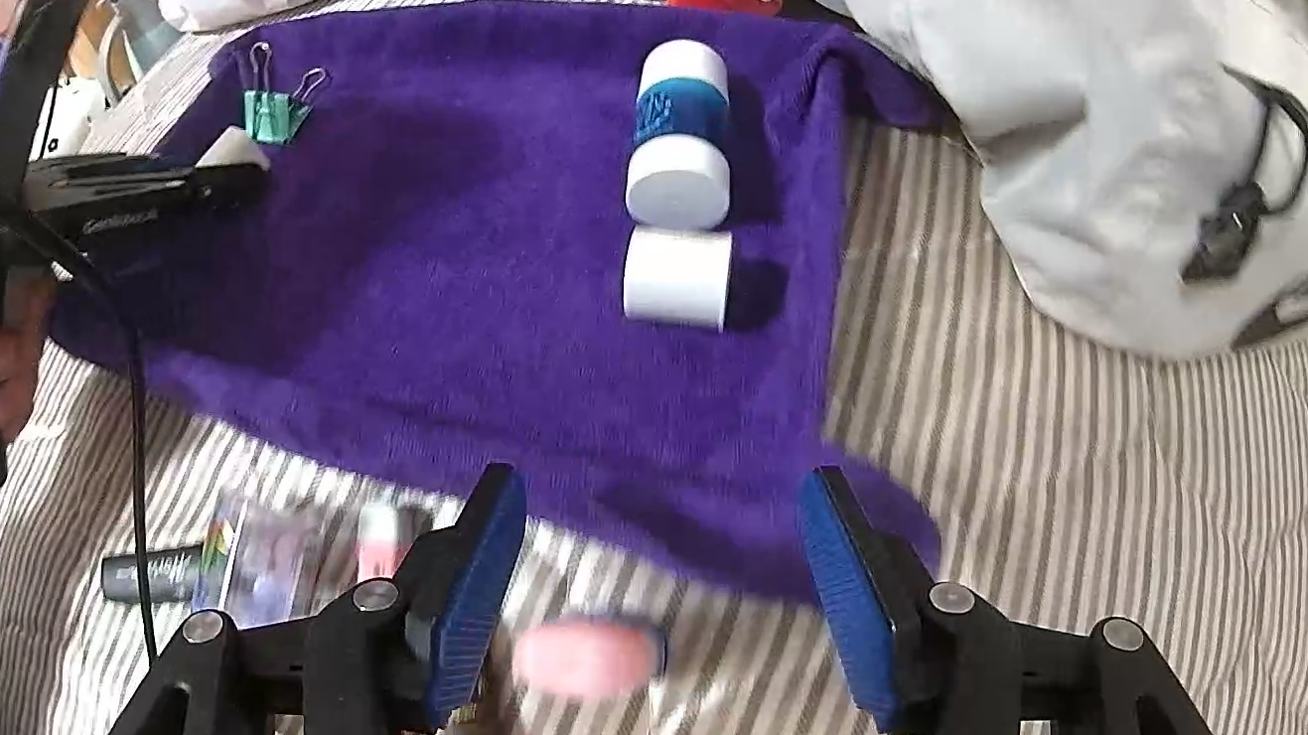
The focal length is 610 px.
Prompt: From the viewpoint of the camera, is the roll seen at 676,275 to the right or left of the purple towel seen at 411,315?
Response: right

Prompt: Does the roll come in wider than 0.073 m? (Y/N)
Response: N

